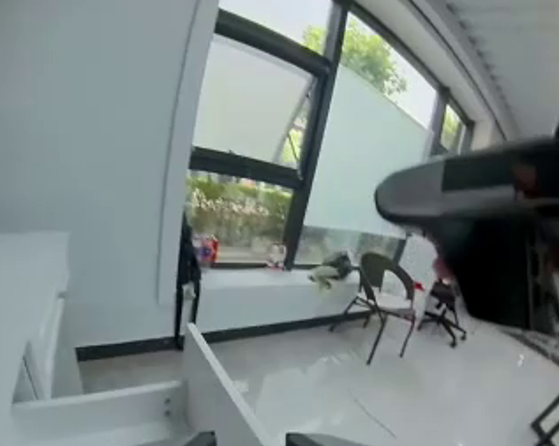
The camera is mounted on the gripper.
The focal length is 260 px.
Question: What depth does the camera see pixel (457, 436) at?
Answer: 121cm.

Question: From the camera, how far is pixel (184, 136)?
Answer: 124cm.

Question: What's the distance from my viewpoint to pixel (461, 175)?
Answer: 13cm.

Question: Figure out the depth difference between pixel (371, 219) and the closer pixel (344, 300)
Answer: 52cm.

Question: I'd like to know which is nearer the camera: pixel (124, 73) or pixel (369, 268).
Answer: Pixel (124, 73).

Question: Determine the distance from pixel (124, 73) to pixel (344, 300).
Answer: 223cm.

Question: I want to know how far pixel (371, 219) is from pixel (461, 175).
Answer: 283cm.

